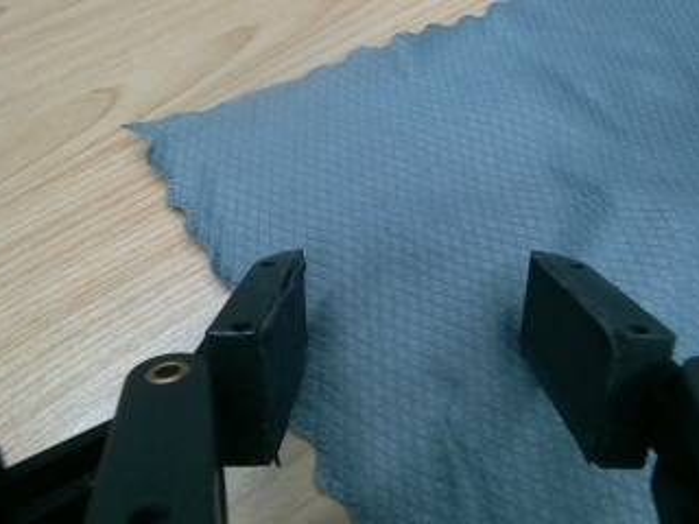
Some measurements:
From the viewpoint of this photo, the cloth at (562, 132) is 14 cm away.
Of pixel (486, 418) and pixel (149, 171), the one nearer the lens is pixel (486, 418).
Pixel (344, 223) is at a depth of 12 cm.
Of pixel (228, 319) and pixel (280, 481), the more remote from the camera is pixel (280, 481).
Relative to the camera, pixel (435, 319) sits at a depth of 11 cm.
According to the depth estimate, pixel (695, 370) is 6 cm from the camera.
